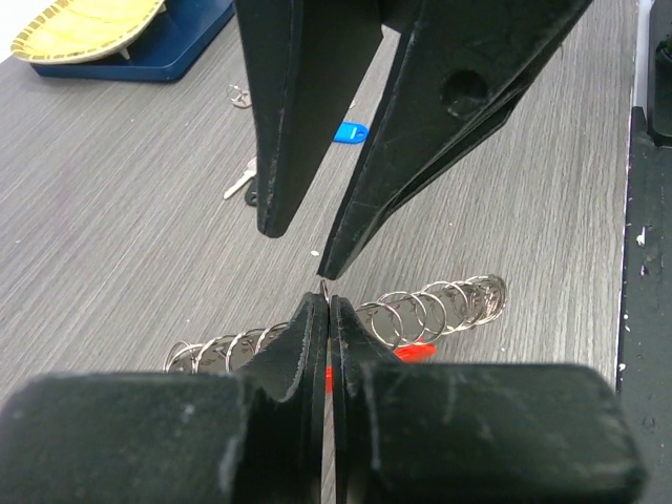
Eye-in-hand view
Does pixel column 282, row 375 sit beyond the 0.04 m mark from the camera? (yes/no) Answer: Yes
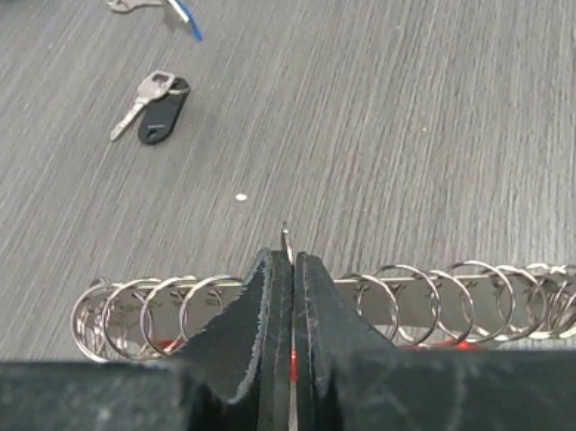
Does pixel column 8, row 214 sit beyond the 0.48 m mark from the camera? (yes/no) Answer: No
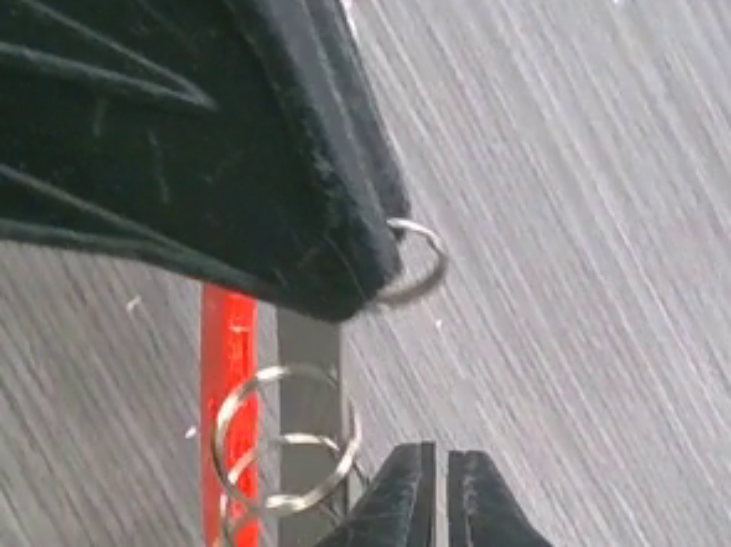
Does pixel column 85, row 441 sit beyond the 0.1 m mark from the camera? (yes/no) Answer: Yes
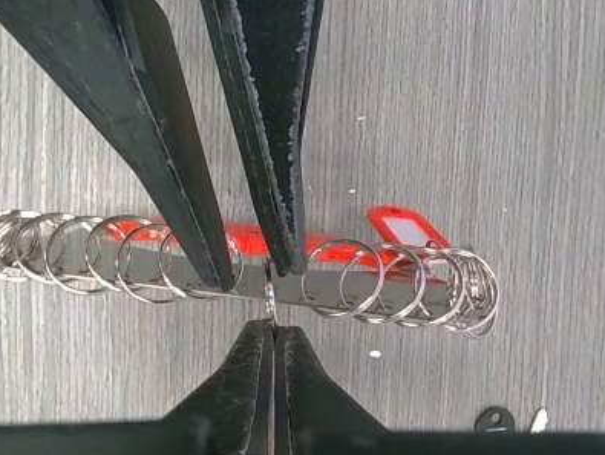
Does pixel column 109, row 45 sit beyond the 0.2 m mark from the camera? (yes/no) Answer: No
